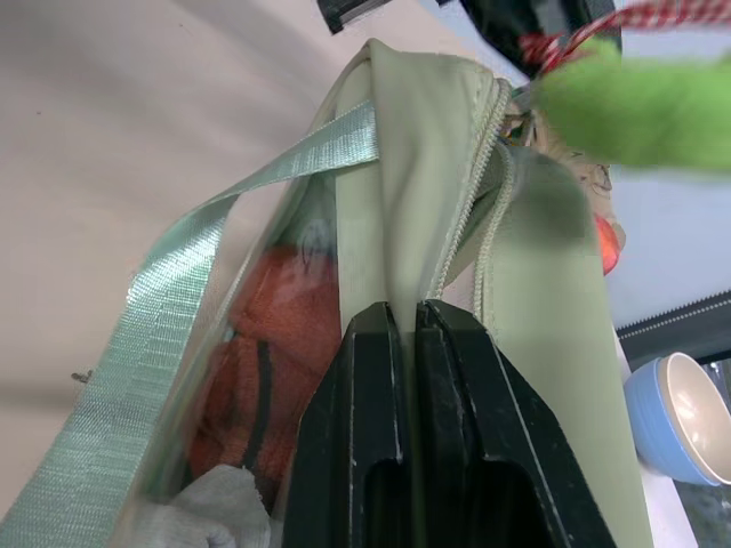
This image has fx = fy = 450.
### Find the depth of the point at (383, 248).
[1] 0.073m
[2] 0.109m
[2]

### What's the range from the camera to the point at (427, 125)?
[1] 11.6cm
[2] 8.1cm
[1]

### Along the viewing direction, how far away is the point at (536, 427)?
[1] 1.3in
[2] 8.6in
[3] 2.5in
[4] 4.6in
[3]

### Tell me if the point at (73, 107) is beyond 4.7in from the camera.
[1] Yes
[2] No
[1]

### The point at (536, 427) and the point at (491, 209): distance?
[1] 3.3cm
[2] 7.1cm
[2]

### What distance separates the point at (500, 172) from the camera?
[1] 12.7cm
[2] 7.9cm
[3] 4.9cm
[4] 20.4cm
[1]

